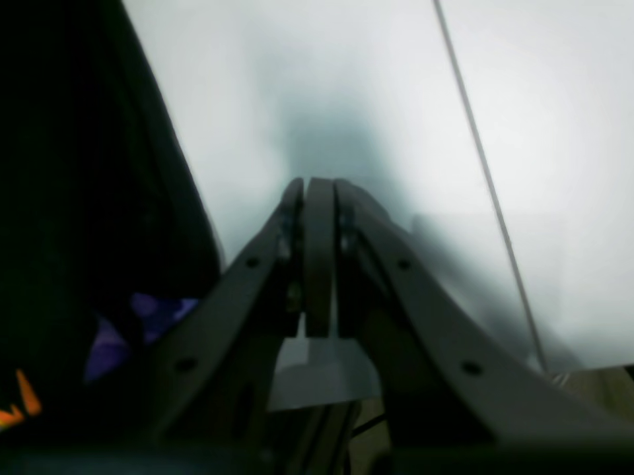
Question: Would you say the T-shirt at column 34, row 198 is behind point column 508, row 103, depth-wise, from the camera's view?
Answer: yep

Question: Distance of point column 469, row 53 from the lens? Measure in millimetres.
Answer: 117 mm

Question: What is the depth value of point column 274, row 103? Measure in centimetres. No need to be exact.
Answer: 14 cm

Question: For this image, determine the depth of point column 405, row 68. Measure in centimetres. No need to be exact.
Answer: 12 cm

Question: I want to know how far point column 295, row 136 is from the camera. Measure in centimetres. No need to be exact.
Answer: 14 cm

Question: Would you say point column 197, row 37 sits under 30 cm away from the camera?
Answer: yep

